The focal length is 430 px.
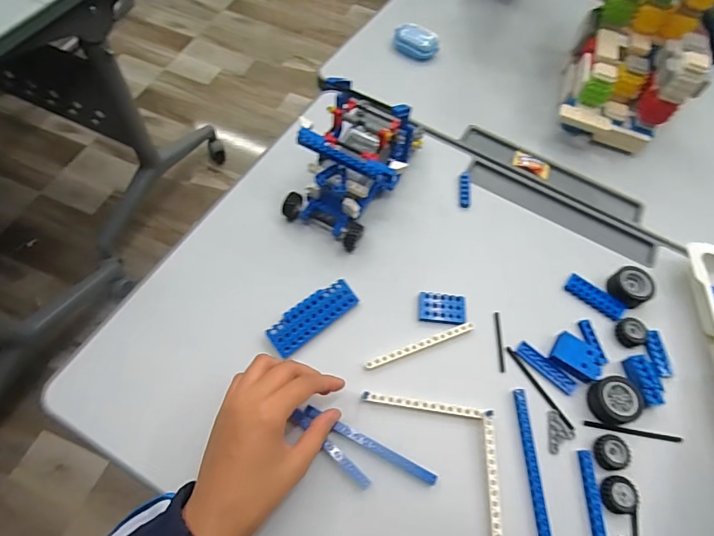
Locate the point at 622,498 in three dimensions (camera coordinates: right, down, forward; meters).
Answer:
(0.225, 0.195, 0.362)

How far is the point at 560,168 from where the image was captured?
0.548m

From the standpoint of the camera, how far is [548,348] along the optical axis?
0.427 m

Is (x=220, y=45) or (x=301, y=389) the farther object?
(x=220, y=45)

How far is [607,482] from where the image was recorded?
14.64 inches

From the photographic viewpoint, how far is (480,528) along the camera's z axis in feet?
1.180

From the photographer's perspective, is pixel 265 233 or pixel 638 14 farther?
pixel 638 14

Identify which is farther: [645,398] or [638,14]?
[638,14]

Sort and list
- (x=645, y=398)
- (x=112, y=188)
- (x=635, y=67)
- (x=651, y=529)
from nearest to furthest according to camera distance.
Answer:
(x=651, y=529) < (x=645, y=398) < (x=635, y=67) < (x=112, y=188)

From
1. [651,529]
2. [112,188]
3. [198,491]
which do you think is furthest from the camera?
[112,188]

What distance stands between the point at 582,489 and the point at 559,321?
0.155 m

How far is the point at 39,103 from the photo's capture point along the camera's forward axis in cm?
101.3

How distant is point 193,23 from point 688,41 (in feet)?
5.041

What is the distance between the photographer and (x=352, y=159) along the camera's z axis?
0.422 meters

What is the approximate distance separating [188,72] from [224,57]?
135mm

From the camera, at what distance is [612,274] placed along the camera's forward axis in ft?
1.547

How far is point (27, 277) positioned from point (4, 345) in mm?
260

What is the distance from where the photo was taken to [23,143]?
4.030 feet

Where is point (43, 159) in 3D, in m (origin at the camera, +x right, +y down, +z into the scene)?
(-0.912, -0.315, 1.242)

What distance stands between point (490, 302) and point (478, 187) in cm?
15.3

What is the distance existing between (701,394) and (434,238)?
0.303 metres

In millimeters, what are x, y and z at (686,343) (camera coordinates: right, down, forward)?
(345, 79, 447)

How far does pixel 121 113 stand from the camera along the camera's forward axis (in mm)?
911
